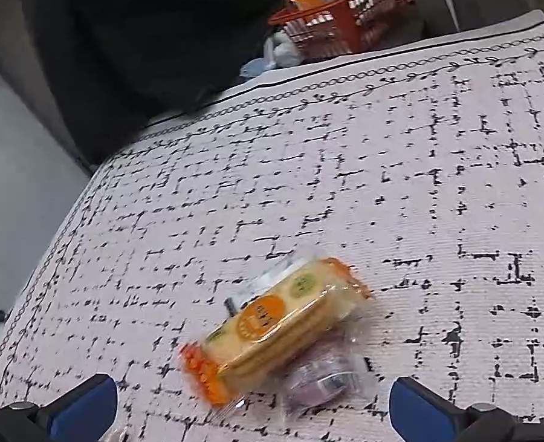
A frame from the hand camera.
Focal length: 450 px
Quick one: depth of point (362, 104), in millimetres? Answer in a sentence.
The camera is separated from point (362, 104) by 419 mm.
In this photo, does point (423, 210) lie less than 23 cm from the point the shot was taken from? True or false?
False
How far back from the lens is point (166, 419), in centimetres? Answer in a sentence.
Along the camera's viewing axis, point (166, 419) is 28.0 cm out.
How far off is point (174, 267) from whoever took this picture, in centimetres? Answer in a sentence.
Relative to the camera, point (174, 267) sits at a depth of 39.1 cm.
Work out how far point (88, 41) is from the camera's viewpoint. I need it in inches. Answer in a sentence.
The range from the camera to point (88, 41) is 20.6 in.
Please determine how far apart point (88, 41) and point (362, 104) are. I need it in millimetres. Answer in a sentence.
A string stretched from point (88, 41) to point (362, 104) would measure 360 mm.
